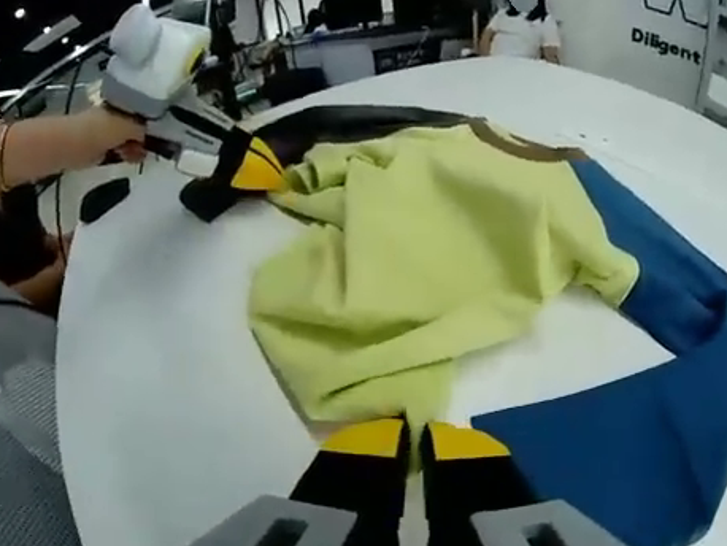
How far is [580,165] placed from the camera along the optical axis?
251mm

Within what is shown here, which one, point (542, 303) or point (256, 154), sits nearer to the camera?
point (542, 303)

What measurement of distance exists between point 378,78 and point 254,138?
1.600 feet

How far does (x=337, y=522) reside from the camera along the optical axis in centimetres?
5.5

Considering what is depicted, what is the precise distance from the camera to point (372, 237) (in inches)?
7.52

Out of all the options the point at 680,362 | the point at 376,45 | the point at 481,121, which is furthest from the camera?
the point at 376,45

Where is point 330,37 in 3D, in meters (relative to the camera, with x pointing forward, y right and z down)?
(1.994, -0.283, -1.704)

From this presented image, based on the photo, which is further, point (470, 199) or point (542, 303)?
point (470, 199)

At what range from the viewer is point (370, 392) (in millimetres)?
134

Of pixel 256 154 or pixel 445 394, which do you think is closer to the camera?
pixel 445 394

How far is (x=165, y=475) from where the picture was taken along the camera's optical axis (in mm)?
127

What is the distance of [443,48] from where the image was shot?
74.03 inches

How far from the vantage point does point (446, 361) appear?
144 millimetres

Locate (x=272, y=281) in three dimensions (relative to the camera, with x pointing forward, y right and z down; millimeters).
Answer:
(199, -56, 5)

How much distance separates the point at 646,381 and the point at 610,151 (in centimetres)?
29.9

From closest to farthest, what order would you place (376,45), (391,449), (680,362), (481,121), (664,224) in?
(391,449)
(680,362)
(664,224)
(481,121)
(376,45)

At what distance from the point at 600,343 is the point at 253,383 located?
182mm

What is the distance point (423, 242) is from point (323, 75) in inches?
96.21

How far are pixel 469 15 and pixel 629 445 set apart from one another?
2666 millimetres

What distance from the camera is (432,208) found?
206 millimetres

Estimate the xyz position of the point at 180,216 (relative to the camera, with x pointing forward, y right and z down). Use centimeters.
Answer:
(30.8, -19.1, -5.7)

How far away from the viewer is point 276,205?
0.28 meters

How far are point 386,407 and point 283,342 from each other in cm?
6.7
